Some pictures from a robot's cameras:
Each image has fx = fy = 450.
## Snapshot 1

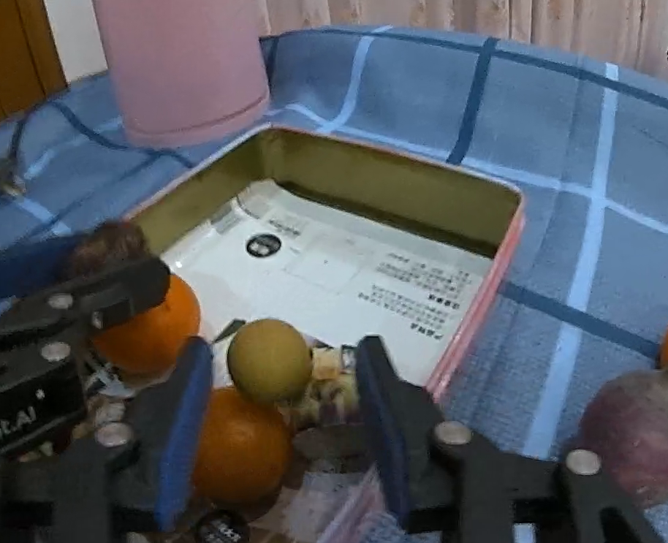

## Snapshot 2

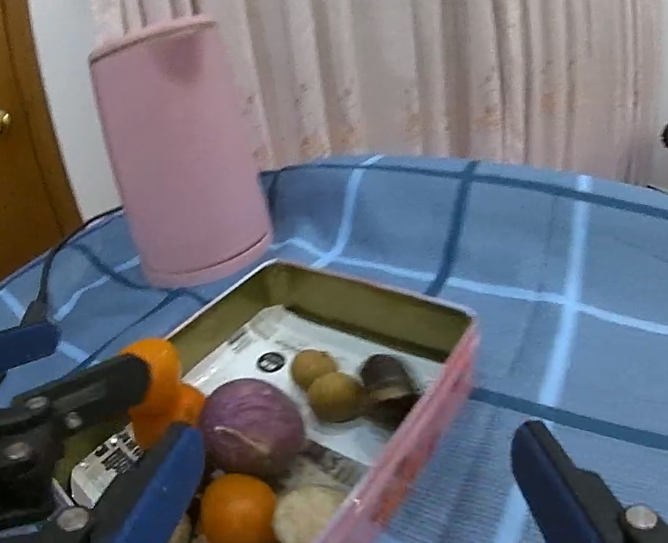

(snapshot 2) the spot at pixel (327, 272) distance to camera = 278 mm
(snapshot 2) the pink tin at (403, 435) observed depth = 165 mm
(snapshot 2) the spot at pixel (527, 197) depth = 344 mm
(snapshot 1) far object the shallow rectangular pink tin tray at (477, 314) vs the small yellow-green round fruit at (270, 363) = the shallow rectangular pink tin tray
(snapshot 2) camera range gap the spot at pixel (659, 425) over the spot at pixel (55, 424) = 82 mm
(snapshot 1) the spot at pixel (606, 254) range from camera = 214 mm
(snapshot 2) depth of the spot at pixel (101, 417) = 123 mm
